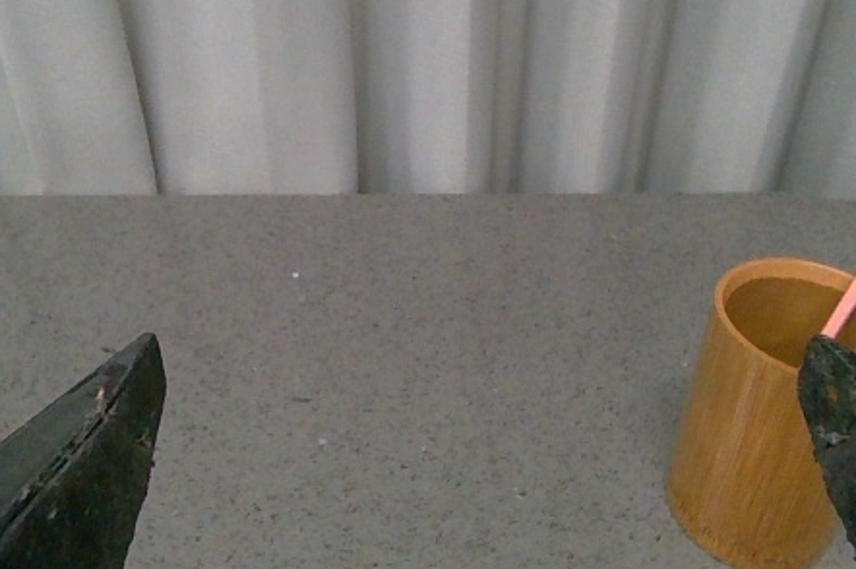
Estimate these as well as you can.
[request] State the lateral offset of the orange bamboo holder @ (781, 422) with respect to the gripper tips. [millimetres] Return JSON. Use signs: + is right.
[reply] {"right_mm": 147}
[request] What distance along the pointing axis separates the jaws from the orange bamboo holder @ (781, 422), in millimetres? Return JSON.
[reply] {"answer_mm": 148}
[request] Tell me whether the orange bamboo holder @ (781, 422) is above or below the gripper axis in the wrist view, and how far. [millimetres] Return JSON. Use signs: + is up.
[reply] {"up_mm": -174}
